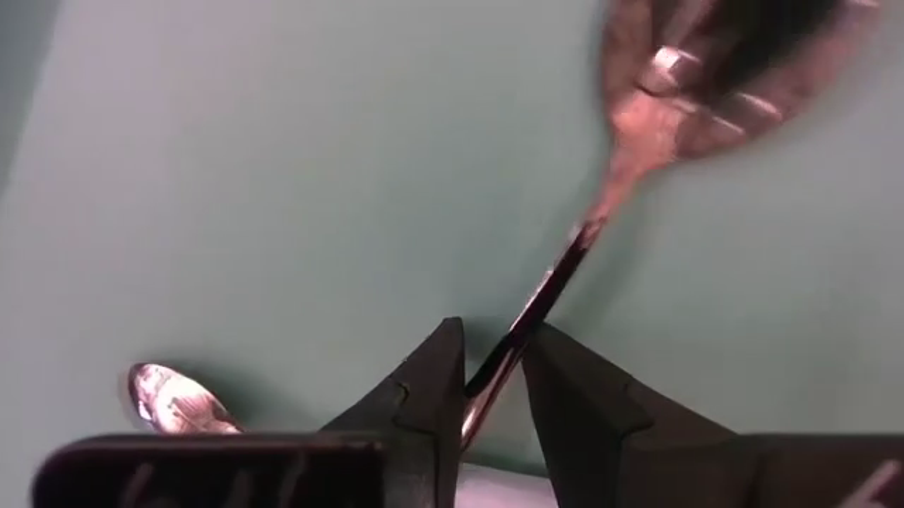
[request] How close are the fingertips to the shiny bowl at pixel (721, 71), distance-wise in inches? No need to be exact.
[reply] Roughly 3 inches.
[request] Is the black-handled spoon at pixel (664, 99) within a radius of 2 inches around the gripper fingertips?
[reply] No.
